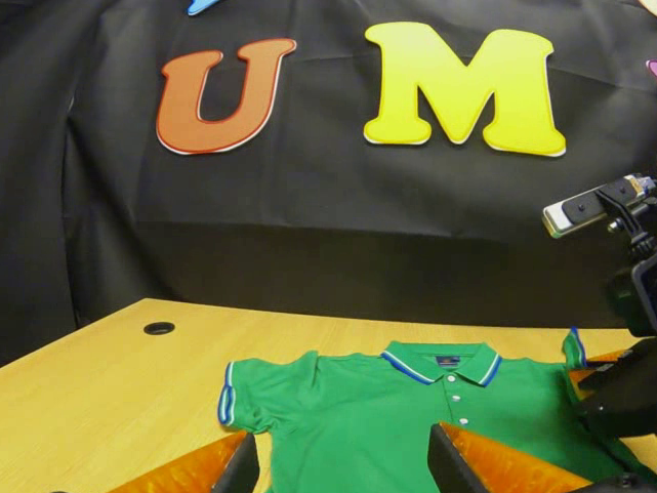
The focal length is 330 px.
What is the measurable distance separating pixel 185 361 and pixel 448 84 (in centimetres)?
63.6

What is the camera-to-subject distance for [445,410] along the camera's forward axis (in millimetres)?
286

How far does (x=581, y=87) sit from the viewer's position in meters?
0.405

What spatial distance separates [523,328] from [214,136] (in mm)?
681

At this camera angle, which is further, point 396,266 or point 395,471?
point 396,266

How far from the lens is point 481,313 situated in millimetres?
512

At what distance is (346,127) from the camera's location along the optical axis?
52.3cm

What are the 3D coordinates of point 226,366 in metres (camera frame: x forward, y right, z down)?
(0.383, -0.135, 0.171)

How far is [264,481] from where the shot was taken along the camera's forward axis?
20.4 cm

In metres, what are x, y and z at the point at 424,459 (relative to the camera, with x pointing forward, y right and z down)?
(0.221, 0.083, 0.210)

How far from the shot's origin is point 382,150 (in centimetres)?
51.3

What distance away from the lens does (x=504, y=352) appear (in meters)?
0.405

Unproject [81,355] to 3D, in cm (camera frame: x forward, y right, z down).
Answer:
(36.6, -37.8, 16.7)

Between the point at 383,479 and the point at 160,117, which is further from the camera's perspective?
the point at 160,117

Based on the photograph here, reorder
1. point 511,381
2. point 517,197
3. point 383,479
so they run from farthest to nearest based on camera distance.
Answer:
point 517,197 > point 511,381 > point 383,479

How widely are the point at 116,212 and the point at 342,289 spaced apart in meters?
0.515

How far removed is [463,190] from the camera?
0.488 m

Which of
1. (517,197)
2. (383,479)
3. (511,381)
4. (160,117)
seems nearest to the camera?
(383,479)

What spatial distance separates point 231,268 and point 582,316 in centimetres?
66.4

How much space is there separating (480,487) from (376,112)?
56.4cm

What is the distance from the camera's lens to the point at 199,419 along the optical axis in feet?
0.912

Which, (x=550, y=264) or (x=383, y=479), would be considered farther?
(x=550, y=264)

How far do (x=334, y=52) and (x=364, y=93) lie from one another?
0.124 metres
